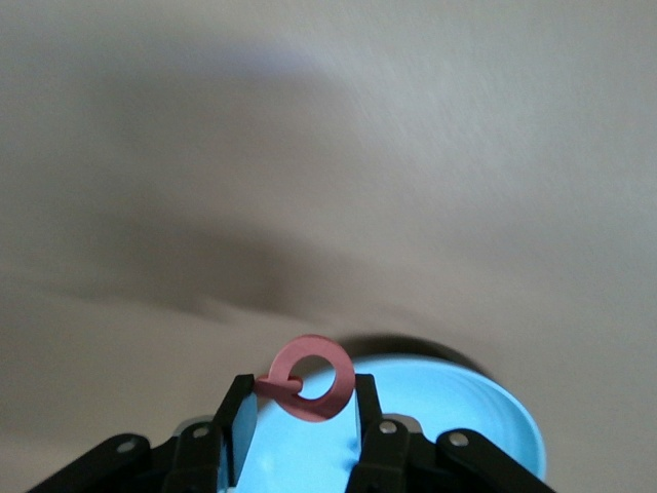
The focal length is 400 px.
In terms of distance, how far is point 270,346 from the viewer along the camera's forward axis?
0.769ft

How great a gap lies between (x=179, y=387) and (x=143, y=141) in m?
0.15

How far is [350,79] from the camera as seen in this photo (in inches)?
7.24

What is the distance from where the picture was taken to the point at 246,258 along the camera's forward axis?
0.700ft

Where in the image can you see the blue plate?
(468, 425)

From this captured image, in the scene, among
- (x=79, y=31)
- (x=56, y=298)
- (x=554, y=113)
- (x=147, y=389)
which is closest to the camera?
(x=79, y=31)

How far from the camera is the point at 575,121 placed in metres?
0.20

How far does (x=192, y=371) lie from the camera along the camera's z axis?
0.24 m

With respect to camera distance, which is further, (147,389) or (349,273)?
(147,389)

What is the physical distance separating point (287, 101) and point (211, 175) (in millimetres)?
52

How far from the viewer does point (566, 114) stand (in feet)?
0.64

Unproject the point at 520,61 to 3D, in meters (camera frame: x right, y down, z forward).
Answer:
(0.089, -0.088, 0.185)

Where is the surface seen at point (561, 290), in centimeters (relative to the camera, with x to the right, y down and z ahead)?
(13.5, 2.5, 23.1)

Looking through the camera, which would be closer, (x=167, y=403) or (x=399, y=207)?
(x=399, y=207)

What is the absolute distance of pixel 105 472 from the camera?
9.6 centimetres

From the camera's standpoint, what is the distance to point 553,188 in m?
0.21

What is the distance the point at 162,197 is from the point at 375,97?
116 mm

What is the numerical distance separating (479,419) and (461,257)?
117mm
